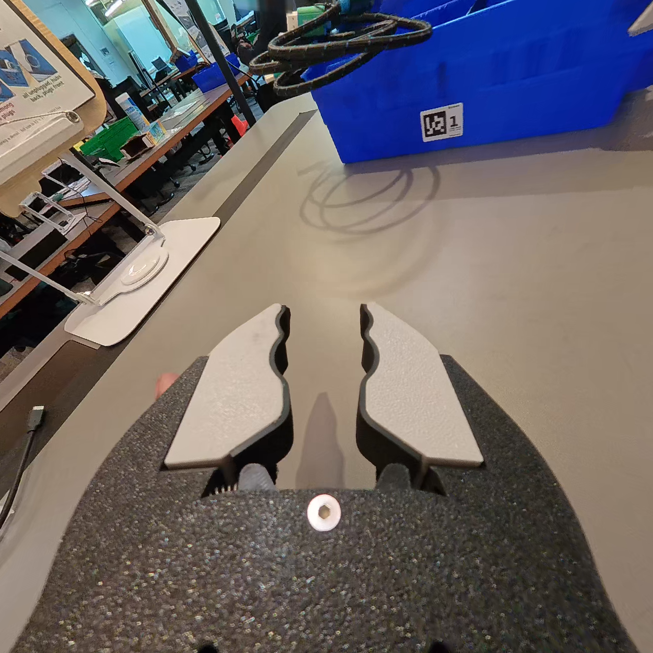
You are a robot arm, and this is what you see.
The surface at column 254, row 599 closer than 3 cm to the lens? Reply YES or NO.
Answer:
NO
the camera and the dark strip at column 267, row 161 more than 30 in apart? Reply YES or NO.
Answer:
NO
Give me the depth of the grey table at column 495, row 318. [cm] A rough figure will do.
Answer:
~18 cm
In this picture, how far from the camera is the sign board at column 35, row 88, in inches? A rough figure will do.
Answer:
~12 in
